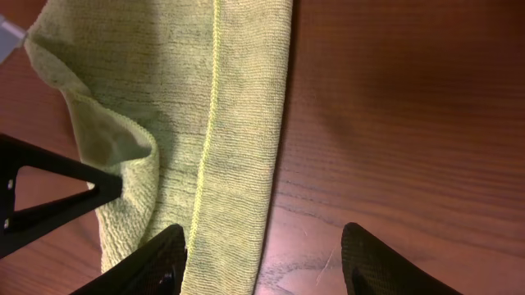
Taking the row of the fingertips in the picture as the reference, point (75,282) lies below it.
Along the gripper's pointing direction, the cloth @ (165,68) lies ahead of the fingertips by 5 in.
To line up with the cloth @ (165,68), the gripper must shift left.
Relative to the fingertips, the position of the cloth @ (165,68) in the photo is higher.
